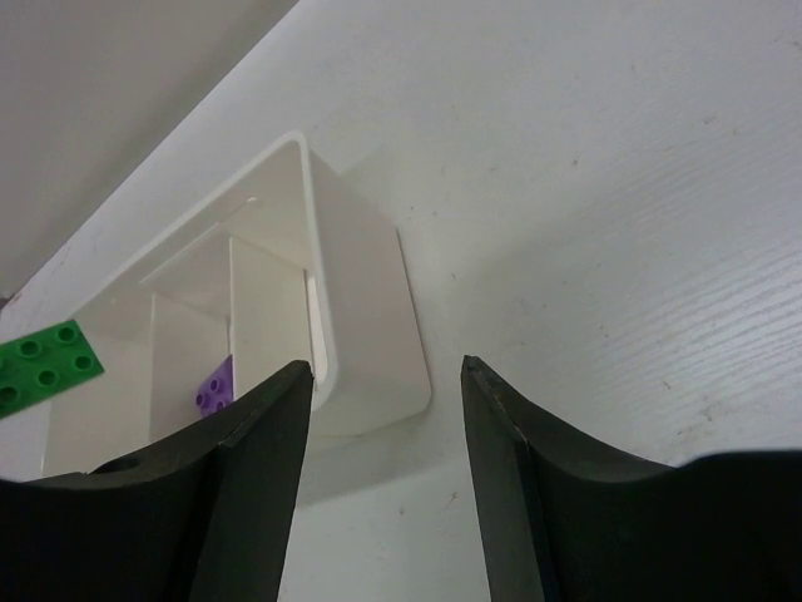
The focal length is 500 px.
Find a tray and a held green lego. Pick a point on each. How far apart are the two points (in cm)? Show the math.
Tray: pixel (366, 301), depth: about 23.1 cm
Held green lego: pixel (46, 361), depth: about 22.7 cm
Offset in the image plane: about 15.1 cm
Depth offset = 23.1 - 22.7 = 0.4 cm
Total distance = sqrt(offset in the image plane^2 + depth offset^2) = sqrt(15.1^2 + 0.4^2) = 15.1 cm
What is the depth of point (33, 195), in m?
0.61
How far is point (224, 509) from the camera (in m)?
0.08
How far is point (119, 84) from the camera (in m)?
0.51
